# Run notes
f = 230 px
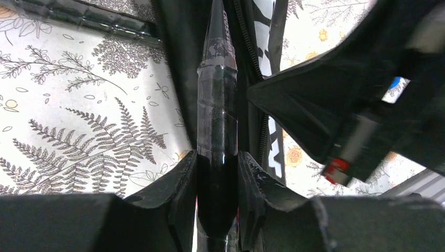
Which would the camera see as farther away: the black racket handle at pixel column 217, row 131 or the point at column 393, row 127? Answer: black racket handle at pixel column 217, row 131
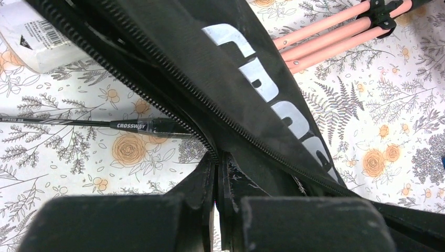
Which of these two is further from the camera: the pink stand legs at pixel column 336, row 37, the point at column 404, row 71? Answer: point at column 404, row 71
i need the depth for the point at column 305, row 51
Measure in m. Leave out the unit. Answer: 0.293
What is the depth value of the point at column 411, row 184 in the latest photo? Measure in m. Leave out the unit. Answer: 0.372
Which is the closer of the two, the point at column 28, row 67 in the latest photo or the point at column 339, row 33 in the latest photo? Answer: point at column 28, row 67 in the latest photo
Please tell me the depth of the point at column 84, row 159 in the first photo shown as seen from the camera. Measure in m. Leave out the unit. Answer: 0.210
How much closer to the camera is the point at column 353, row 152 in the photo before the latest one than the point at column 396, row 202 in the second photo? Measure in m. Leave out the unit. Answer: 0.250
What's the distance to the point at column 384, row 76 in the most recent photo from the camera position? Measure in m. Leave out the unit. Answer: 0.373
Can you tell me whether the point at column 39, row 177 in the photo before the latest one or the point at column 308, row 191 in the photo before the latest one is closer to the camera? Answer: point at column 39, row 177 in the photo before the latest one
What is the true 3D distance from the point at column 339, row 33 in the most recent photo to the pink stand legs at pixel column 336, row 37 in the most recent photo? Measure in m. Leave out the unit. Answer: 0.008
